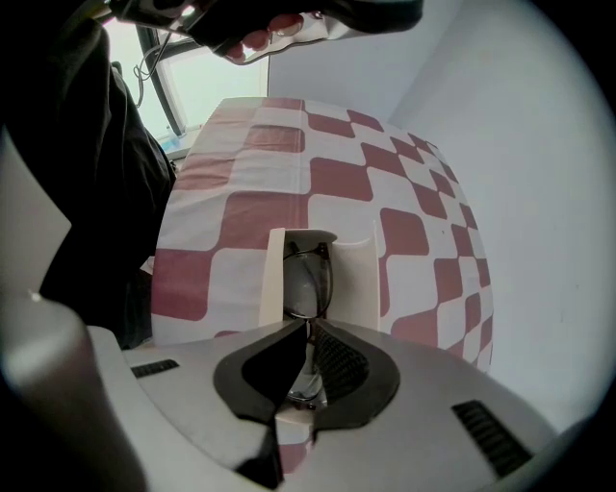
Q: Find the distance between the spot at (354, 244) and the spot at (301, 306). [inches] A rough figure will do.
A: 3 inches
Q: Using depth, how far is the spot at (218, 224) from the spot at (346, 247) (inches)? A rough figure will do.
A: 5 inches
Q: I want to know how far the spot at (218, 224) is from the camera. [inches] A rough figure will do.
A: 5 inches
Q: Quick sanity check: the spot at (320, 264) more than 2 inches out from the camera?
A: yes
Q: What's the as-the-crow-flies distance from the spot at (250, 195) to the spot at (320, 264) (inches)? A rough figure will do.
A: 4 inches
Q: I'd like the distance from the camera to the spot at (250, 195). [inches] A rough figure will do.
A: 6 inches
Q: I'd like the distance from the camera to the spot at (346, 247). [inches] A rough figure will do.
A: 6 inches
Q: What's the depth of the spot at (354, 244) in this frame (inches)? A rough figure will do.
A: 6 inches
